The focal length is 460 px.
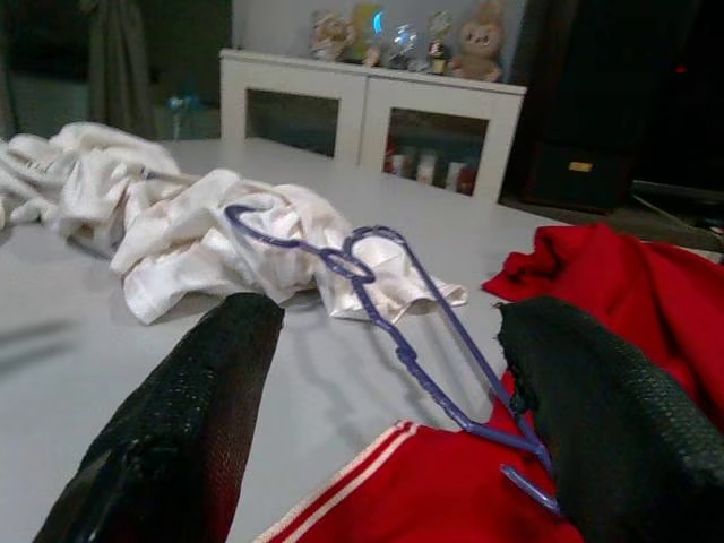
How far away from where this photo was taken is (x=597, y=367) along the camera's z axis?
2.78 inches

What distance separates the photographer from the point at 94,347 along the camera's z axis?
273 millimetres

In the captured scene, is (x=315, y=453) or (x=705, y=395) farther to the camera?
(x=705, y=395)

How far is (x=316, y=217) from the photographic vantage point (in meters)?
0.36

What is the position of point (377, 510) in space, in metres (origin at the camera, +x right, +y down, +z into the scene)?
(0.006, 0.096, 0.177)

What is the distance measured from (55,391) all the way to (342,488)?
0.16 m

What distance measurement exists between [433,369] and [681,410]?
24.3 centimetres

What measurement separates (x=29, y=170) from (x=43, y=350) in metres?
0.23

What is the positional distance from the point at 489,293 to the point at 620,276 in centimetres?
10.9

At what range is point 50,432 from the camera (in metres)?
0.21

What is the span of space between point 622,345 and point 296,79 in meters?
1.25

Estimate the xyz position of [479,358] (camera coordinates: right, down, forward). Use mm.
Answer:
(75, 60, 292)

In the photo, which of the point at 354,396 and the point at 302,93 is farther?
the point at 302,93

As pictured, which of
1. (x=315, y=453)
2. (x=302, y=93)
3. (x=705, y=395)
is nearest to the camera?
(x=315, y=453)

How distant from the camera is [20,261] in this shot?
363mm

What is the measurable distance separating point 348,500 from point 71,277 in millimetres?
289

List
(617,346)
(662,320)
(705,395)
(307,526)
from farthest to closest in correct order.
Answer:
(662,320) → (705,395) → (307,526) → (617,346)

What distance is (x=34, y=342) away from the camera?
0.27 meters

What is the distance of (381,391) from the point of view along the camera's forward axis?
0.27 meters

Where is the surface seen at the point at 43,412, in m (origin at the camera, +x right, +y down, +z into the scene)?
(-0.153, 0.071, 0.221)

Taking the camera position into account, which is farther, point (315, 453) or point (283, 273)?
point (283, 273)

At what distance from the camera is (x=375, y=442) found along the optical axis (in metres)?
0.20

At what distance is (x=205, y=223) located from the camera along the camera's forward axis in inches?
13.00
